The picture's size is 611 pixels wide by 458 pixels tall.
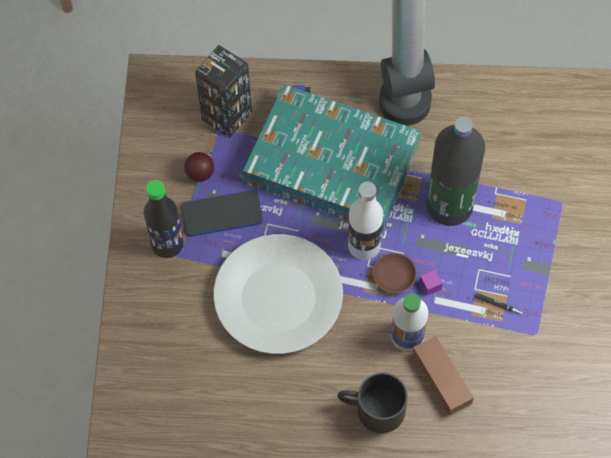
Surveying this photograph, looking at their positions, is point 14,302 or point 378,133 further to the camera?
point 14,302

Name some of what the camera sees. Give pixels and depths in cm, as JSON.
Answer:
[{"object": "bottle", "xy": [365, 224], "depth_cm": 274.2}]

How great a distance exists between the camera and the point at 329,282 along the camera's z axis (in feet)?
9.314

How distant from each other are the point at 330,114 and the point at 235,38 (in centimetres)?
124.8

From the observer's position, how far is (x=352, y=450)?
8.931 feet

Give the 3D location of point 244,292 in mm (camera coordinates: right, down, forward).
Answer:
(-111, 116, 2845)

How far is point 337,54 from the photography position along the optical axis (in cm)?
411.0

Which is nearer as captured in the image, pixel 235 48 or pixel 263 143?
pixel 263 143

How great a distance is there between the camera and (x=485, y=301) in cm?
283.3

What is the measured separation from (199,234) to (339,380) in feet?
1.259

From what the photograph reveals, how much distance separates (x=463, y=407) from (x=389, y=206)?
394 mm

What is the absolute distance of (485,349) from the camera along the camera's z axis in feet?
9.185

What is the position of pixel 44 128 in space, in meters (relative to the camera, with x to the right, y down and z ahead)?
(-0.673, -0.259, 4.024)

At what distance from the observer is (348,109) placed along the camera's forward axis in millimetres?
2945

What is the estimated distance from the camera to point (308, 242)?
2863 millimetres

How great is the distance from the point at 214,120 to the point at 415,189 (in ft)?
1.316

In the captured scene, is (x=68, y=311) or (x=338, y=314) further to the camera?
(x=68, y=311)

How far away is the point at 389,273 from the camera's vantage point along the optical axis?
112.52 inches
